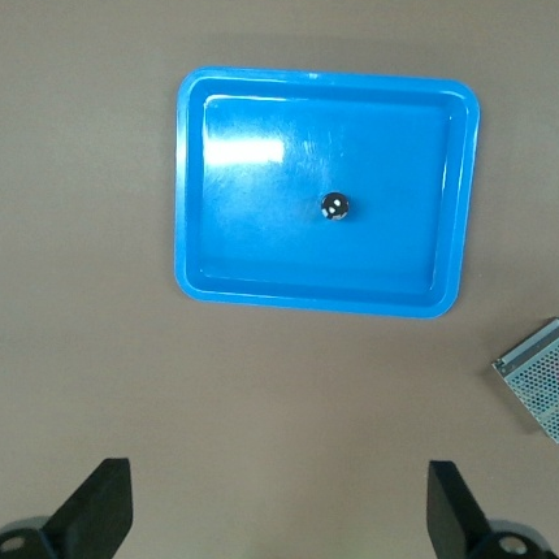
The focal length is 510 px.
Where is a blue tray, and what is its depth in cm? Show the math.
Location: (271, 142)
Edge pixels: (177, 180), (469, 201)
Apparent size = √((469 - 177)² + (201 - 180)²) = 293 px
Actual size ≈ 33.5 cm
Distance from the camera = focal length × actual size / apparent size = 510 × 33.5 / 293 = 58.3 cm
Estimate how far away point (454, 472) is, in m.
0.14
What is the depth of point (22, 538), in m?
0.11
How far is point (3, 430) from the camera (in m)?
0.69
